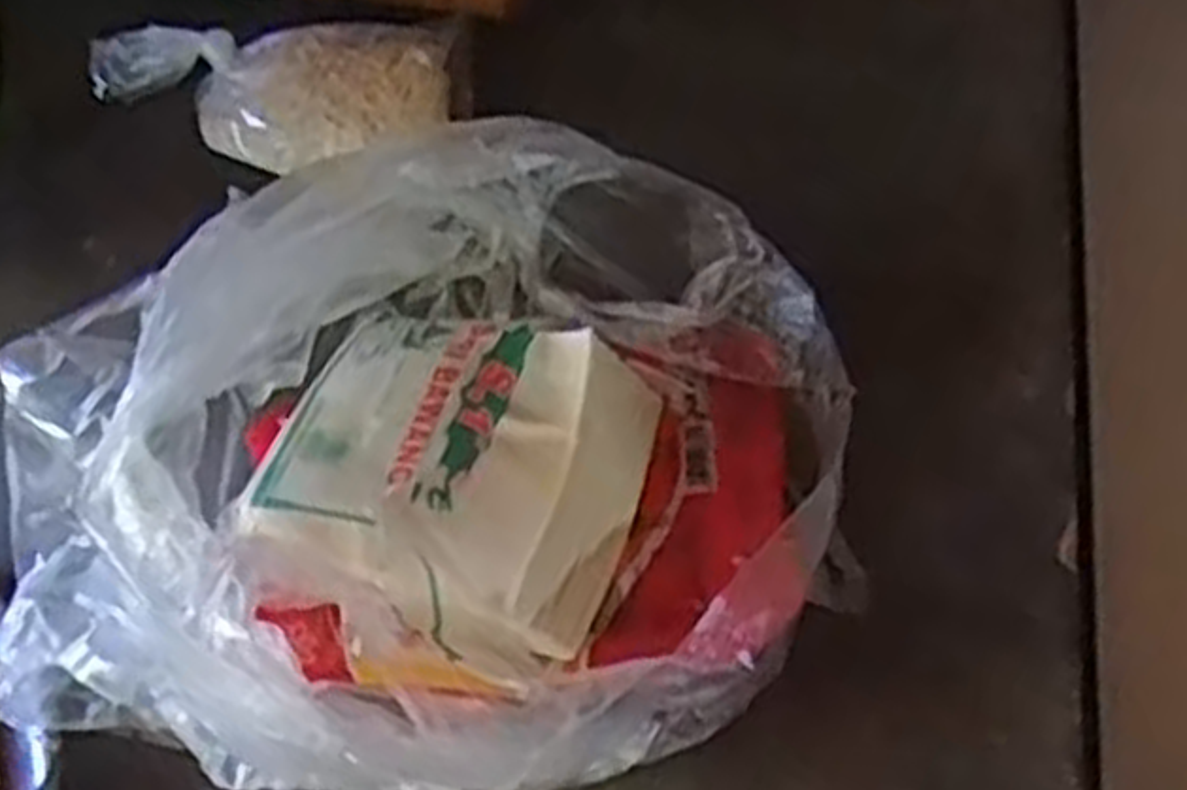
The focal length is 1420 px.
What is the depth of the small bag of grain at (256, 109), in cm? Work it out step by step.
Edges: (93, 94), (470, 87)
Actual span ≈ 15.3 cm
Span in pixels = √((470 - 93)² + (94 - 87)²) = 377 px
Distance from the camera = focal length · actual span / span in pixels = 1420 · 15.3 / 377 = 57.6 cm
